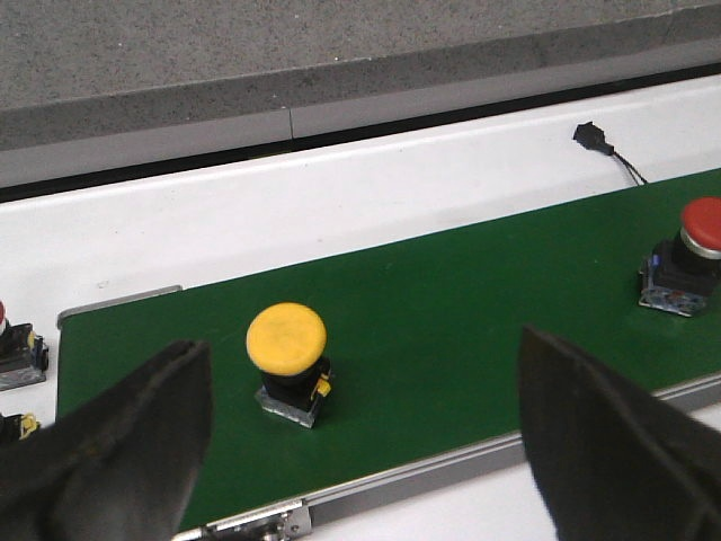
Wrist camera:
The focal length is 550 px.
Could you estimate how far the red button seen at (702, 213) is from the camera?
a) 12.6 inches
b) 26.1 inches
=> a
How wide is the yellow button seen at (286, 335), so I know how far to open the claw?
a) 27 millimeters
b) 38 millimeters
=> b
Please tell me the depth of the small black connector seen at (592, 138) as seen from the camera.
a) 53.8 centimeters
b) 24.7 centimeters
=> a
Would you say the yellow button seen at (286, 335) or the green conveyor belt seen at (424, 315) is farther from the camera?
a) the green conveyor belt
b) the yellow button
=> a
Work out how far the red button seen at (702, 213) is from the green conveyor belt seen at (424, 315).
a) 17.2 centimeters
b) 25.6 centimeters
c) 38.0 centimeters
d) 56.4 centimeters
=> a
